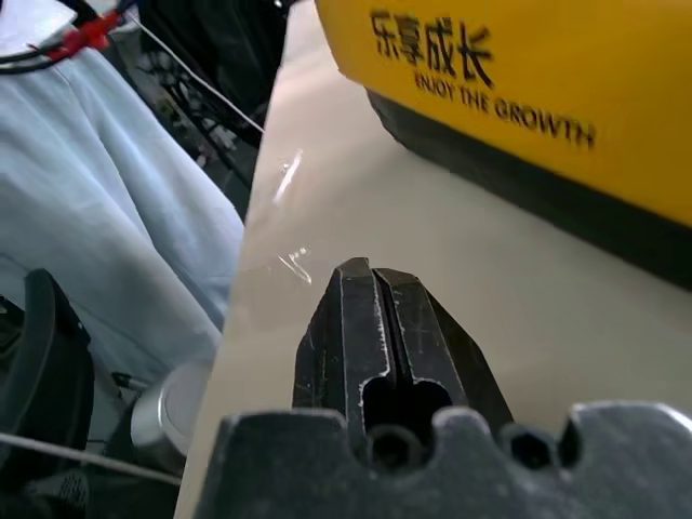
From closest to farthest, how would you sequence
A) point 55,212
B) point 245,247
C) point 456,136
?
point 456,136 < point 245,247 < point 55,212

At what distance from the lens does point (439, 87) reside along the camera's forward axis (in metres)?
0.136

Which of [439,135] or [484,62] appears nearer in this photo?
[484,62]

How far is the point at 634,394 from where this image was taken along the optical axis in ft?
0.328

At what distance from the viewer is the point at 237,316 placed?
204 millimetres

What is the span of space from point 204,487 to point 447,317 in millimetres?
44

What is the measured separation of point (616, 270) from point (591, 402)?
0.136 ft

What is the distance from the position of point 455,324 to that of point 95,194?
1.890 feet

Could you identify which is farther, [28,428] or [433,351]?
[28,428]

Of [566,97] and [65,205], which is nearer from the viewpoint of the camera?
[566,97]

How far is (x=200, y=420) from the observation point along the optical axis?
17.1 centimetres

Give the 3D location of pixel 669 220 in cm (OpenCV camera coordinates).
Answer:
(8.2, -1.0, 10.5)

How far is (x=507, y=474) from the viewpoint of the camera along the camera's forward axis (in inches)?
1.83

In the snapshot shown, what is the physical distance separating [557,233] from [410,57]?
0.075m

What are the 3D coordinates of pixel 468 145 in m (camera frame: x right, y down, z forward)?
(0.048, -0.042, 0.158)

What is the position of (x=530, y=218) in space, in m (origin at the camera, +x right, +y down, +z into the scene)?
(0.066, -0.014, 0.147)

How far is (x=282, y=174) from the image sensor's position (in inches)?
10.26

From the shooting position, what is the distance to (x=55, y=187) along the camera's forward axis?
1.610ft

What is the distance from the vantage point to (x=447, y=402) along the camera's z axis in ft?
0.190

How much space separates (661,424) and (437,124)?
13.9 cm

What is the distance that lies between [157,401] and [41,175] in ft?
1.099

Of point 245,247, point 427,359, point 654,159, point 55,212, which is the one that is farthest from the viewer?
point 55,212

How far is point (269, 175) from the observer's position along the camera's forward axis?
271 mm
